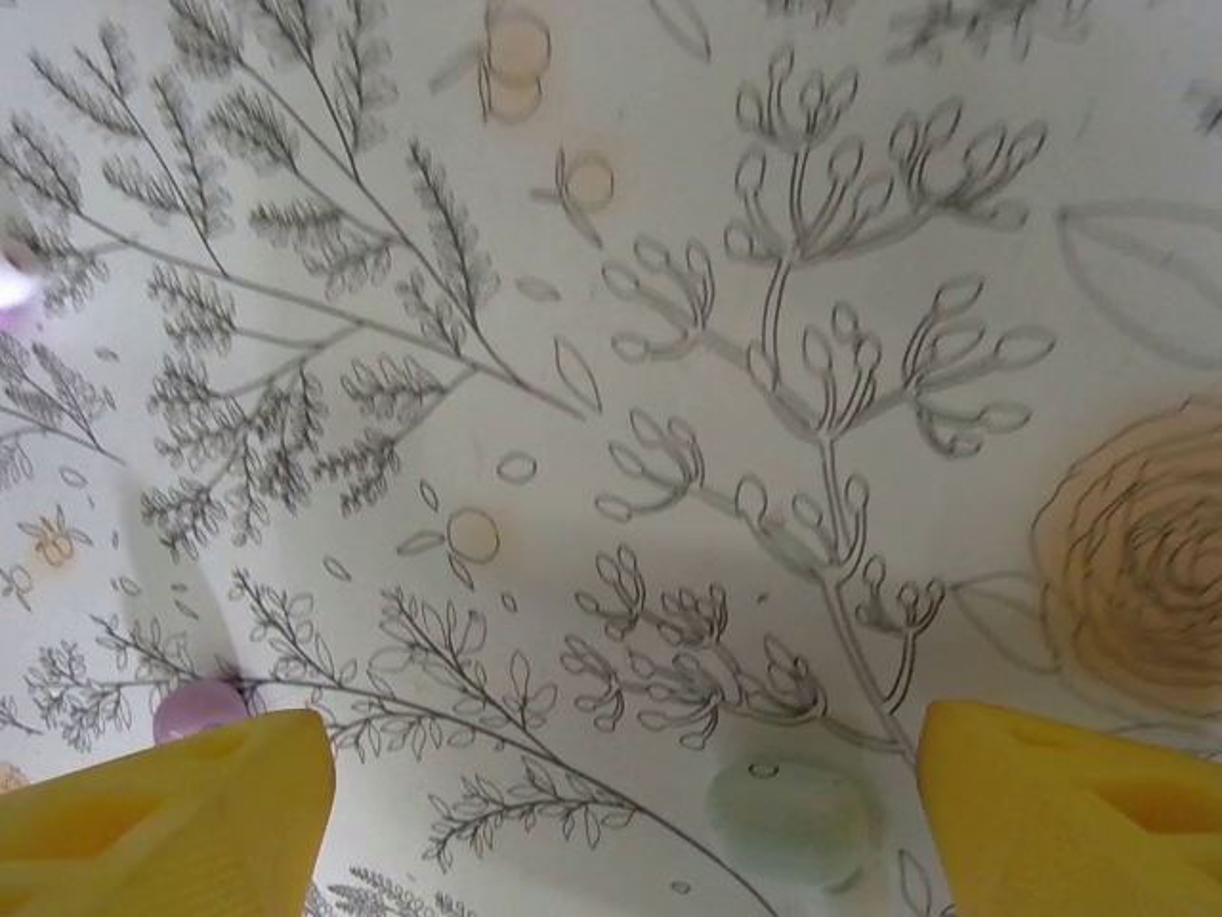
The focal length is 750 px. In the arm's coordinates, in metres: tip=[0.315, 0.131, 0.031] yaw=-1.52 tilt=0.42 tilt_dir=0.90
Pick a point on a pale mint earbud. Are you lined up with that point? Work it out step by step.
Pale mint earbud: at (793, 824)
Spot straight below the gripper: (664, 676)
Gap right in the picture ≈ 0.019 m
Gap up in the picture ≈ -0.016 m
Picture right, in the arm's axes = (cos(yaw), sin(yaw)) = (cos(-1.52), sin(-1.52)) = (0.051, -0.999)
Picture up, in the arm's axes = (-sin(yaw), cos(yaw)) = (0.999, 0.051)
Move = gap right × picture right + gap up × picture up = 0.019 × (0.051, -0.999) + (-0.016) × (0.999, 0.051) = (-0.015, -0.020) m
Target = tip + move = (0.315, 0.131) + (-0.015, -0.020) = (0.300, 0.111) m
Distance to move = √((-0.015)² + (-0.020)²) = 0.025 m
Lined up (within 0.02 m)? 0.025 ≥ 0.02, so no
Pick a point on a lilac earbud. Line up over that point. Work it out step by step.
Lilac earbud: at (201, 713)
Spot straight below the gripper: (664, 676)
Gap right in the picture ≈ -0.082 m
Gap up in the picture ≈ -0.014 m
Picture right, in the arm's axes = (cos(yaw), sin(yaw)) = (cos(-1.52), sin(-1.52)) = (0.051, -0.999)
Picture up, in the arm's axes = (-sin(yaw), cos(yaw)) = (0.999, 0.051)
Move = gap right × picture right + gap up × picture up = -0.082 × (0.051, -0.999) + (-0.014) × (0.999, 0.051) = (-0.018, 0.081) m
Target = tip + move = (0.315, 0.131) + (-0.018, 0.081) = (0.297, 0.212) m
Distance to move = √((-0.018)² + 0.081²) = 0.083 m
Lined up to begin with (within 0.02 m)? 0.083 ≥ 0.02, so no
